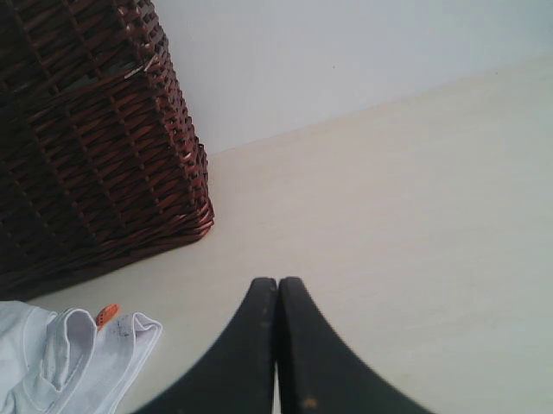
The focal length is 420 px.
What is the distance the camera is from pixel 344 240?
42.1 centimetres

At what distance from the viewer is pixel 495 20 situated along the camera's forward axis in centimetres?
60.3

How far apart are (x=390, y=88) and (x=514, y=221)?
1.081 ft

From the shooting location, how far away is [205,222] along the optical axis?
49.9 cm

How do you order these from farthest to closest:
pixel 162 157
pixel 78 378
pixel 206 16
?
pixel 206 16, pixel 162 157, pixel 78 378

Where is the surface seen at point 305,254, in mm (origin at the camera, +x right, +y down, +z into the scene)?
(30, 63, 421)

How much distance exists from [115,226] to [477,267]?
1.186ft

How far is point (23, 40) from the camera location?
1.186 feet

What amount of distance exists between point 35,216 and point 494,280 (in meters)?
0.43

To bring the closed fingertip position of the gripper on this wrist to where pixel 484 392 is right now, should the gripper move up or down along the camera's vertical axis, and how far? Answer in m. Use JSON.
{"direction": "down", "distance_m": 0.094}

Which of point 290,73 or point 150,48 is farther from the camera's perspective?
point 290,73

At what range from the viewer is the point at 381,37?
0.61 meters

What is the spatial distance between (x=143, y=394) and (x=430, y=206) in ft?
1.02

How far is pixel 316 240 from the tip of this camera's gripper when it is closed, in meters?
0.32

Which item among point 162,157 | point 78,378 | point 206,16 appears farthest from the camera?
point 206,16

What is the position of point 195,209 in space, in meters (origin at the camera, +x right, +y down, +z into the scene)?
(-0.091, 0.022, 0.490)

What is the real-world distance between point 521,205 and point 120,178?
15.37 inches

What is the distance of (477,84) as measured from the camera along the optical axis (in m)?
0.62

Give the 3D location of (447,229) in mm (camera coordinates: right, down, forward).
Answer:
(158, 36, 392)

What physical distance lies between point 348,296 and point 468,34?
1.491ft

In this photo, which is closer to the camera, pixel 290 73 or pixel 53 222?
pixel 53 222

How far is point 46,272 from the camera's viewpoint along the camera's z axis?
0.48 meters

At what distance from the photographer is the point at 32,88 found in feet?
1.25

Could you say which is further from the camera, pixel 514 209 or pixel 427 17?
pixel 427 17

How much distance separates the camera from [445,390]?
0.899 feet

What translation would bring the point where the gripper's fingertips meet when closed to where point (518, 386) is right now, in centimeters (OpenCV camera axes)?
(15.0, 8.9, 14.3)

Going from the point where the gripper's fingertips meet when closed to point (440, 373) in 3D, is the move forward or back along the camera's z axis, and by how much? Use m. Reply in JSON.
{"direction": "forward", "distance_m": 0.164}
